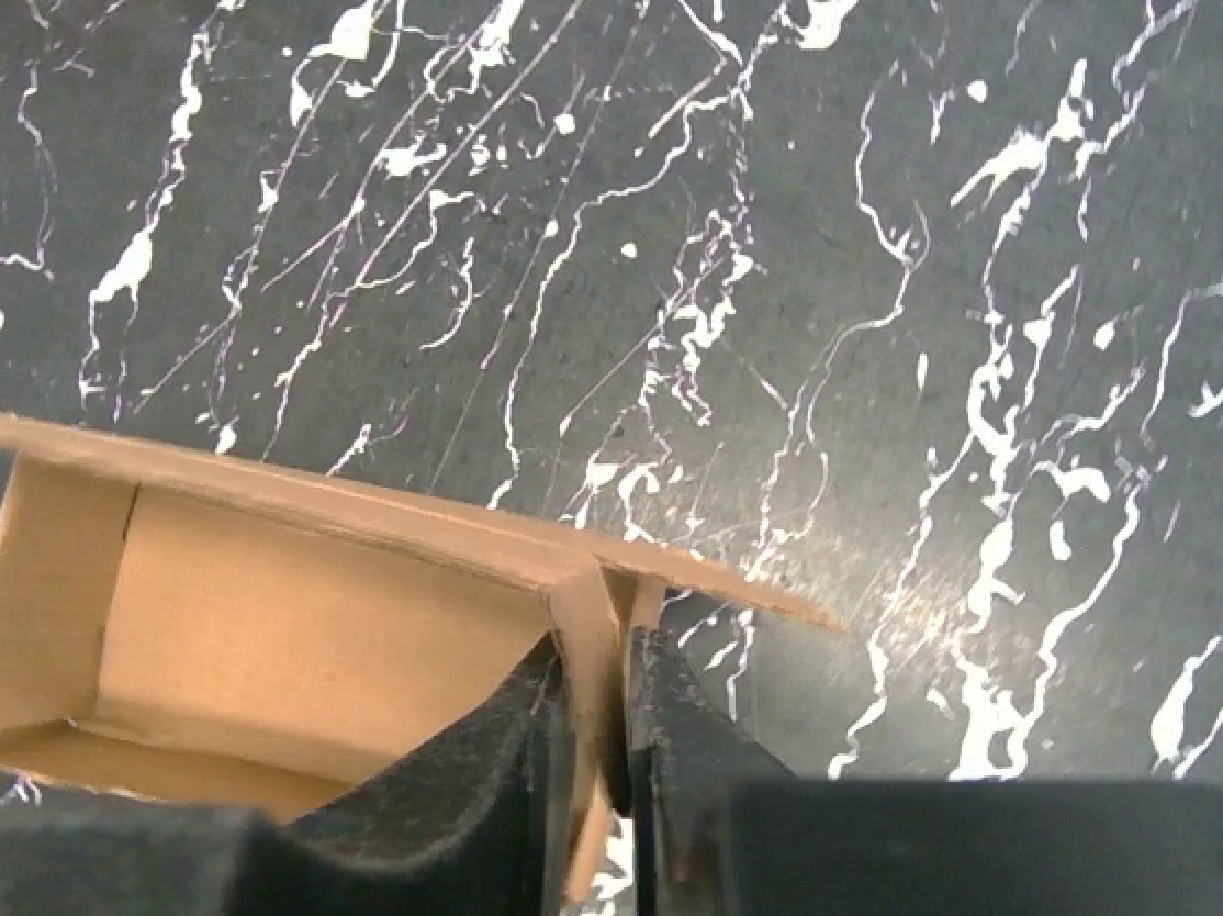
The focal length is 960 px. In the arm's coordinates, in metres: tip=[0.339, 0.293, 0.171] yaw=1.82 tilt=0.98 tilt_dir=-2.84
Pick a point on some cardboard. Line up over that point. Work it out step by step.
Cardboard: at (249, 620)
Going straight down, the gripper lands at: (655, 642)
Offset right in the picture ≈ -0.130 m
Offset up in the picture ≈ 0.007 m
Picture right, in the arm's axes = (cos(yaw), sin(yaw)) = (cos(1.82), sin(1.82)) = (-0.247, 0.969)
Picture up, in the arm's axes = (-sin(yaw), cos(yaw)) = (-0.969, -0.247)
Move = offset right × picture right + offset up × picture up = -0.130 × (-0.247, 0.969) + 0.007 × (-0.969, -0.247) = (0.025, -0.128) m
New position = tip + move = (0.339, 0.293) + (0.025, -0.128) = (0.364, 0.165) m
Length of the move = √(0.025² + (-0.128)²) = 0.130 m
Lined up to begin with (within 0.02 m)? 0.130 ≥ 0.02, so no
